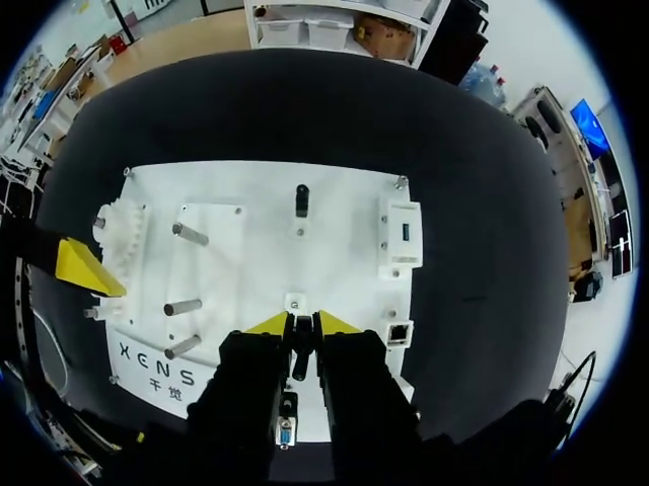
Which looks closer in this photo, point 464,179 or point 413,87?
point 464,179

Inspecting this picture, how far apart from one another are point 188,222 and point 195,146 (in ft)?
0.280

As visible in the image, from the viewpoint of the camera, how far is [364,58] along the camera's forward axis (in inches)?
8.73

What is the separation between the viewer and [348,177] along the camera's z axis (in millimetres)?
171

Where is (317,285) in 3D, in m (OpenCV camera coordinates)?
(0.003, 0.035, 0.153)

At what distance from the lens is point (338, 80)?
20.5 cm

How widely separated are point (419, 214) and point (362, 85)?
17.7 centimetres

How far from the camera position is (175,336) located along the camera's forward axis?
0.447 ft

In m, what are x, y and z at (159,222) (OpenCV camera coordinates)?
(-0.137, -0.013, 0.156)

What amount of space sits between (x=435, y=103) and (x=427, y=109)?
27mm

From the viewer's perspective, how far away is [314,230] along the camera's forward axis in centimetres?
16.1

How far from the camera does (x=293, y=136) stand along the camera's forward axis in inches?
7.27

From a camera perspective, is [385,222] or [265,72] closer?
[385,222]

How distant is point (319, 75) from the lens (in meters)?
0.206

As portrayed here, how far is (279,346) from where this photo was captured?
72 mm

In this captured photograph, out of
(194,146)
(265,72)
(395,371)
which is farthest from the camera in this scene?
(265,72)

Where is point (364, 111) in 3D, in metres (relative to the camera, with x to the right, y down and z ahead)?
(0.054, -0.133, 0.195)

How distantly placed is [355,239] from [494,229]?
16.8 cm

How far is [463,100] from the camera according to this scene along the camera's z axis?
215 millimetres

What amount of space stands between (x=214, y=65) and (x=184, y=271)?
286mm

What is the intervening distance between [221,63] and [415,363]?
16.88 inches

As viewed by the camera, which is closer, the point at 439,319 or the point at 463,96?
the point at 439,319

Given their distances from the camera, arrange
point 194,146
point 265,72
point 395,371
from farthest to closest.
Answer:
point 265,72, point 194,146, point 395,371
